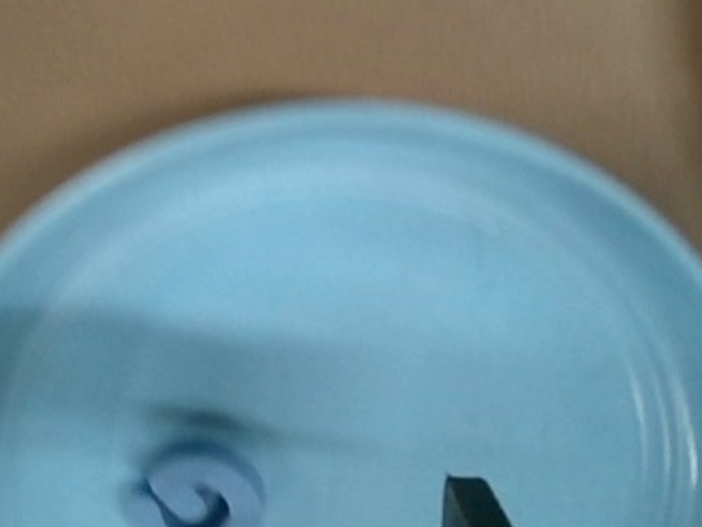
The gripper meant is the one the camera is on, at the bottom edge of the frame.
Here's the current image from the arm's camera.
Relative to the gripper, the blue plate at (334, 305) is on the right.
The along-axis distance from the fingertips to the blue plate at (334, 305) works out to 31 mm.
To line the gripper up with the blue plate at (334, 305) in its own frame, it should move 29 mm right and 36 mm up.
